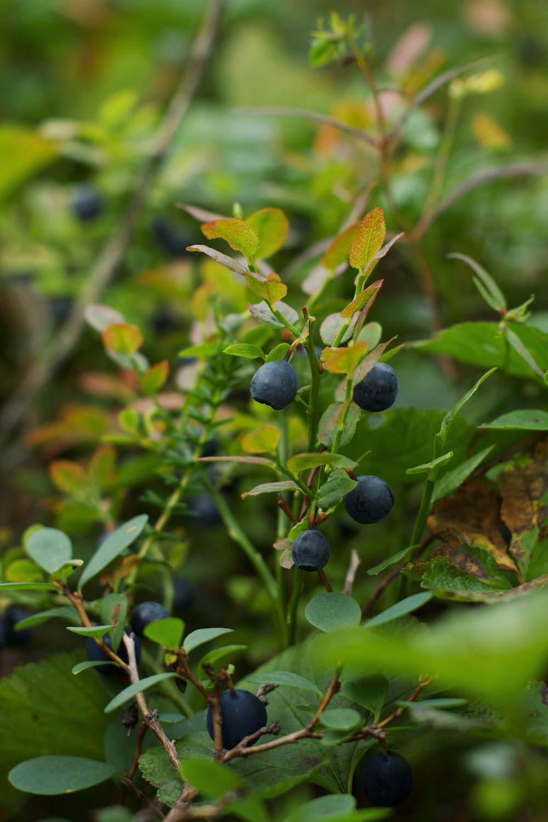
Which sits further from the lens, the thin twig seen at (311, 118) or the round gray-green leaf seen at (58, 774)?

the thin twig

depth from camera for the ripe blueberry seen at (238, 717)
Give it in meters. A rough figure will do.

0.15 meters

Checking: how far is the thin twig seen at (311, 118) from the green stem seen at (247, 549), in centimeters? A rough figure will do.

8 centimeters

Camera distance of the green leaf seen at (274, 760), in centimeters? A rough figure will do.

15 centimeters

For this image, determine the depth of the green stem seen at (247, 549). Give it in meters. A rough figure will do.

0.18 meters

